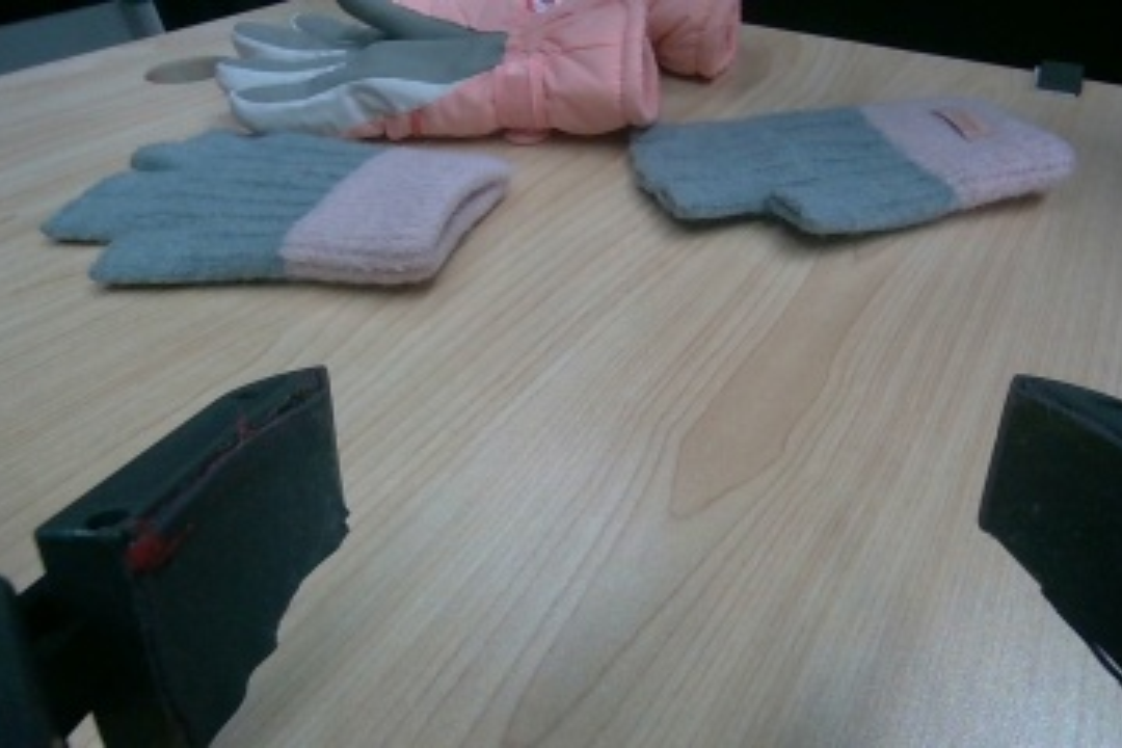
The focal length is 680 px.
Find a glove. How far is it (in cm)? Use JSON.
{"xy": [852, 169], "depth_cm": 25.7}
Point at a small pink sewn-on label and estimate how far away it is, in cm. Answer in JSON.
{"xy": [970, 129], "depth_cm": 27.5}
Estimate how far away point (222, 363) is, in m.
0.194
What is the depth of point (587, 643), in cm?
13.1
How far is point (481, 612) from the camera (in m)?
0.136
